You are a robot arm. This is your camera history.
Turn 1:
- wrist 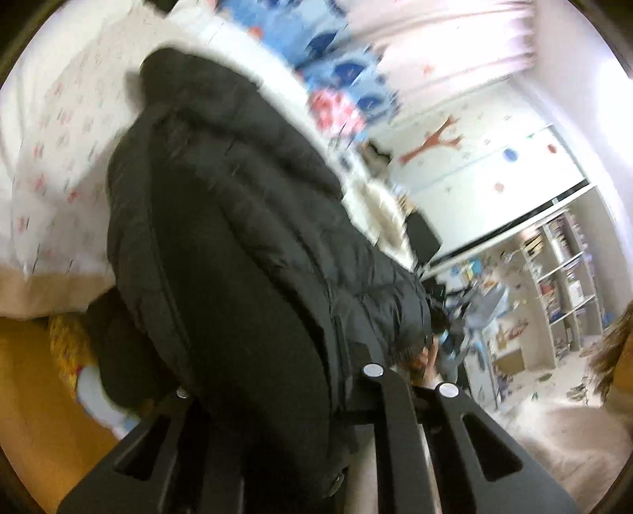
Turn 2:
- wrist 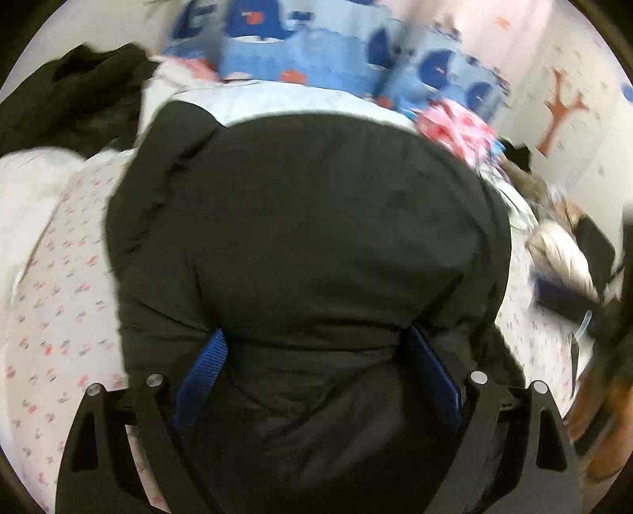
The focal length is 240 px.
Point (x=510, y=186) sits 2.3 ft from the camera.
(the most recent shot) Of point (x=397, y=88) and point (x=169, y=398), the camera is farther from point (x=397, y=88).
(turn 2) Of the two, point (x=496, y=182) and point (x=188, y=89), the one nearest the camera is point (x=188, y=89).
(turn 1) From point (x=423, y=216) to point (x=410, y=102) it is 3.1 ft.
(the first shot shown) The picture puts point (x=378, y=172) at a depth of 4.3 ft.
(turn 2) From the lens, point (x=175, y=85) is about 1.5 ft away.
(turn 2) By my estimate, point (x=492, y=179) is 2.4 ft from the camera.
